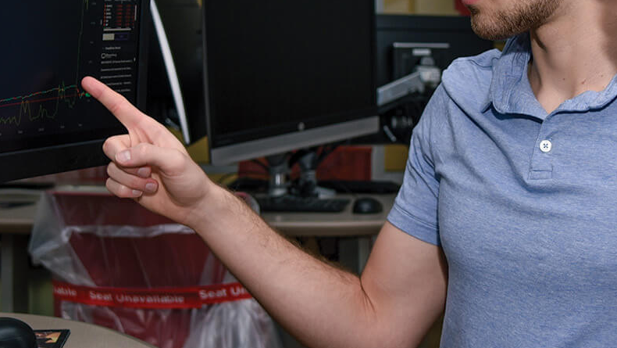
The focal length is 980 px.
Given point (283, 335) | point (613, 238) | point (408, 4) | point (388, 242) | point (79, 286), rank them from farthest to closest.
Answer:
point (408, 4) → point (283, 335) → point (79, 286) → point (388, 242) → point (613, 238)

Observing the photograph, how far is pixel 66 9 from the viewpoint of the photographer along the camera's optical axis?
116 cm

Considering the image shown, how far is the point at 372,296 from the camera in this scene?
1.35 m

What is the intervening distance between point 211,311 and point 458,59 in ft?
2.36

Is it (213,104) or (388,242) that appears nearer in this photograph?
(388,242)

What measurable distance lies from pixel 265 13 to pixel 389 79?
730 millimetres

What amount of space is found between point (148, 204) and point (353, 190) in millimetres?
1789

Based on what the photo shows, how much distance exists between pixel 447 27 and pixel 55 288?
1.63m

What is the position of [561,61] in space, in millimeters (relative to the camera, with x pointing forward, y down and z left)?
(1272, -148, -333)

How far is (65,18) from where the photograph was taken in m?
1.16

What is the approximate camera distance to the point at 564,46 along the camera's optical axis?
1269mm

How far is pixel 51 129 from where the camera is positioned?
3.88 feet

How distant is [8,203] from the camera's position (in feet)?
8.90

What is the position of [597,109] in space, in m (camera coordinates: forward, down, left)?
(1.18, -0.08, -0.35)

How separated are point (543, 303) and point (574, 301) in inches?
1.4

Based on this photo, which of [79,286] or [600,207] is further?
[79,286]

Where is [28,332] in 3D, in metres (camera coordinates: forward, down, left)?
(1.11, 0.17, 0.31)

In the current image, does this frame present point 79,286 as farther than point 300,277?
Yes

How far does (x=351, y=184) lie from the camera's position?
305 centimetres

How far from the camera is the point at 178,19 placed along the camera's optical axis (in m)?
2.85

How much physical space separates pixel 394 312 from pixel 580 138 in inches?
14.0

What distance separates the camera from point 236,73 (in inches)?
91.7

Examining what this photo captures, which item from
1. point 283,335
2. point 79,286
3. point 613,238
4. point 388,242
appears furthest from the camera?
point 283,335
